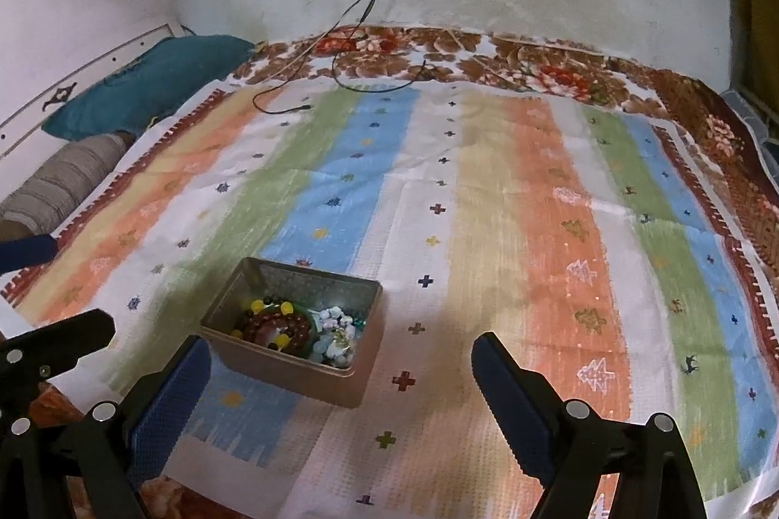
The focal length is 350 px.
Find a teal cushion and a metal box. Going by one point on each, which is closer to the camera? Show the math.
Teal cushion: at (152, 87), depth ≈ 76.3 cm
Metal box: at (255, 278), depth ≈ 34.1 cm
Depths: 34.1 < 76.3
Closer to the camera: metal box
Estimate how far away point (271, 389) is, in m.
0.286
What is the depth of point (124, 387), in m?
0.279
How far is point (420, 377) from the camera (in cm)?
27.9
